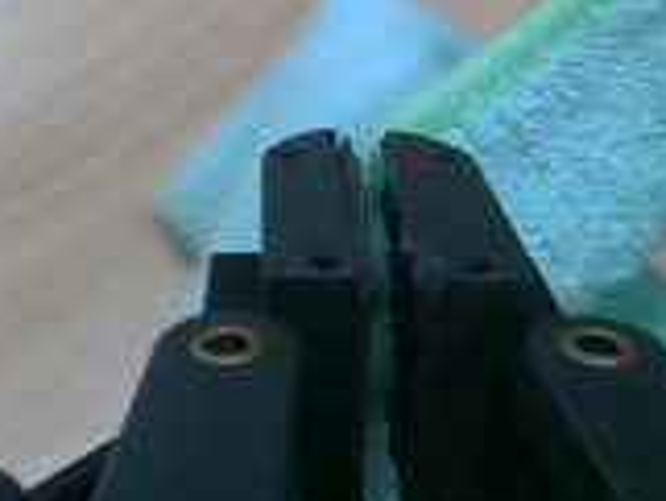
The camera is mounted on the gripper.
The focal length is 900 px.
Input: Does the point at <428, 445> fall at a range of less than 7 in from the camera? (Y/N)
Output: Y
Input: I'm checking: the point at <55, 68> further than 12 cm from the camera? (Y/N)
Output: Y
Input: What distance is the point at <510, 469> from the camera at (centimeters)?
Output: 8.5 cm
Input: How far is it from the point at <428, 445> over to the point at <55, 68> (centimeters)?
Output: 16.5 cm
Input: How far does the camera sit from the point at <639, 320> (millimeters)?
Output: 194 mm
